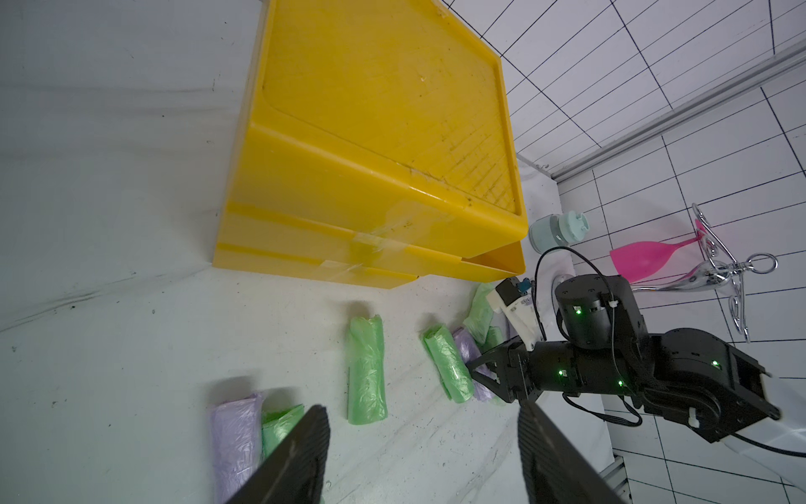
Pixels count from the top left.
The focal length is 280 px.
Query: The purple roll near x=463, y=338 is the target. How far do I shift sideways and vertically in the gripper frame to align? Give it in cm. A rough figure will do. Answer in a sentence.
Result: The alignment correction needed for the purple roll near x=463, y=338 in the gripper frame is 7 cm to the right and 21 cm down.
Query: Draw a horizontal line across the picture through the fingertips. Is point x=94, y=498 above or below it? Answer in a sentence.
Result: Point x=94, y=498 appears below the fingertips in the picture.
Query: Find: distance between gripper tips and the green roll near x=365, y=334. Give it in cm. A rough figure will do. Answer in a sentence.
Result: Right now, the green roll near x=365, y=334 is 23 cm from the gripper tips.
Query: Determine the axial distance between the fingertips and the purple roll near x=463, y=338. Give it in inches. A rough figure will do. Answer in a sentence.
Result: Counting only the direction the gripper points, the purple roll near x=463, y=338 is ahead of the jaw tips by 10 in.
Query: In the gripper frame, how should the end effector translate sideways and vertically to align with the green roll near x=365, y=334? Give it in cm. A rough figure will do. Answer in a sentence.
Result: Aligning the claw with the green roll near x=365, y=334 in the end effector's frame takes 6 cm to the left and 13 cm down.
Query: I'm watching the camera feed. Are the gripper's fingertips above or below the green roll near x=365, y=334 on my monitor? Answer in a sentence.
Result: The gripper's fingertips appear below the green roll near x=365, y=334 in the picture.
